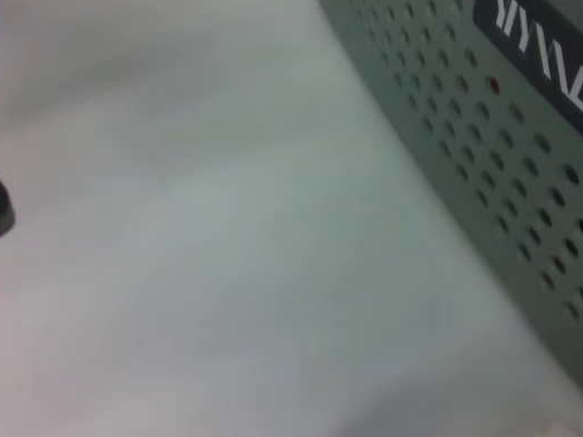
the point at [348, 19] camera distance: 25.8 cm
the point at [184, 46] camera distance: 29.0 cm
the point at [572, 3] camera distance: 13.3 cm
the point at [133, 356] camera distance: 22.9 cm
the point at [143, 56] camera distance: 28.9 cm
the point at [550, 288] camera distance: 19.0 cm
